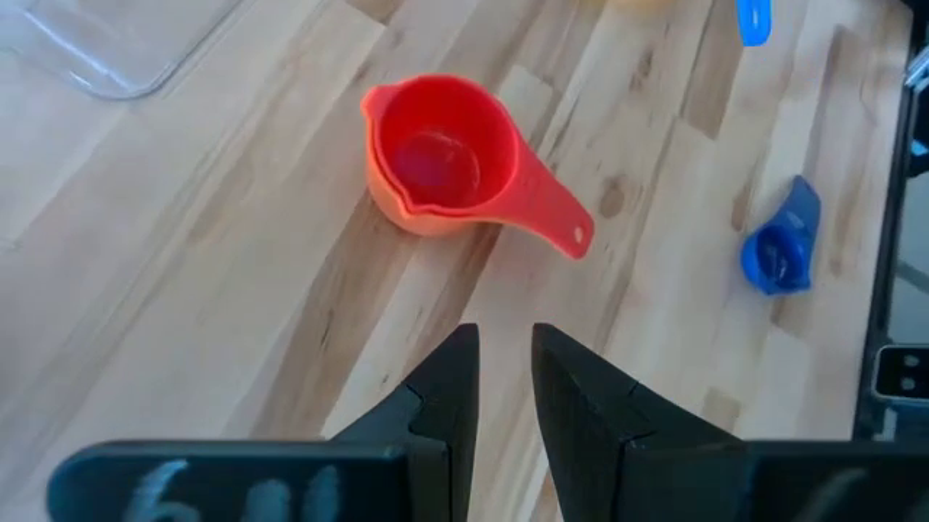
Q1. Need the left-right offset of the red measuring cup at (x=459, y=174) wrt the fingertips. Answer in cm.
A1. Left by 1.6 cm

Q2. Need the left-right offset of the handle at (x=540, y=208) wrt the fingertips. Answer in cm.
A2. Right by 3.0 cm

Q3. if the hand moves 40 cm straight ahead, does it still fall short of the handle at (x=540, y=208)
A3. No

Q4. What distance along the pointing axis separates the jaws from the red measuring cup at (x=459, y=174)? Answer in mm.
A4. 202 mm

